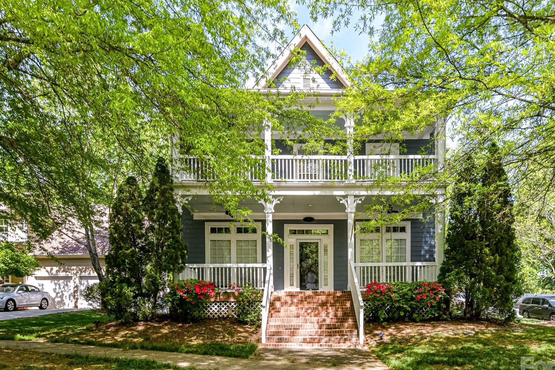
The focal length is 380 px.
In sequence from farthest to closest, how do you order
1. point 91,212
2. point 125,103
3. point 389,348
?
point 91,212 > point 389,348 > point 125,103

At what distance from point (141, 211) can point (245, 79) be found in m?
4.84

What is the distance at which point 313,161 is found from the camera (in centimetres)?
1215

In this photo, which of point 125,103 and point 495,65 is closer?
point 125,103

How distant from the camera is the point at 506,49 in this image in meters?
5.78

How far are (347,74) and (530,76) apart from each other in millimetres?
3940

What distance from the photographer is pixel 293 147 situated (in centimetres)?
1398

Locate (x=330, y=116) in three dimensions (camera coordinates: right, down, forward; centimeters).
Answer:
(136, -173, 951)

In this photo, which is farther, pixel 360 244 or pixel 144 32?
pixel 360 244

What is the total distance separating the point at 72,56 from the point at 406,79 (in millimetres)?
5732

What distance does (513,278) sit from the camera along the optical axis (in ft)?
33.8

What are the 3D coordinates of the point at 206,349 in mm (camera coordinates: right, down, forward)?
(-1501, 3518, 8015)

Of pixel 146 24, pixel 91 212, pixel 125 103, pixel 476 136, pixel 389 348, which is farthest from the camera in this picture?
pixel 91 212

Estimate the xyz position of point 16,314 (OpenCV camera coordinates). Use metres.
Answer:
(-12.10, 6.00, 17.87)

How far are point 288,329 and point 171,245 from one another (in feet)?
13.0

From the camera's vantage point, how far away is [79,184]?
29.3 ft

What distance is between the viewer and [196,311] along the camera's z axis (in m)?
10.4

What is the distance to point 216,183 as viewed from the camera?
7.97 meters

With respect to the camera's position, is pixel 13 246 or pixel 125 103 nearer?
pixel 125 103

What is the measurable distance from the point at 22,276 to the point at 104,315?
10429 millimetres

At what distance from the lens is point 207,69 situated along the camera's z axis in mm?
6417

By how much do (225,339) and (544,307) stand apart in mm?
17040

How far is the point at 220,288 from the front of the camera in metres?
11.3
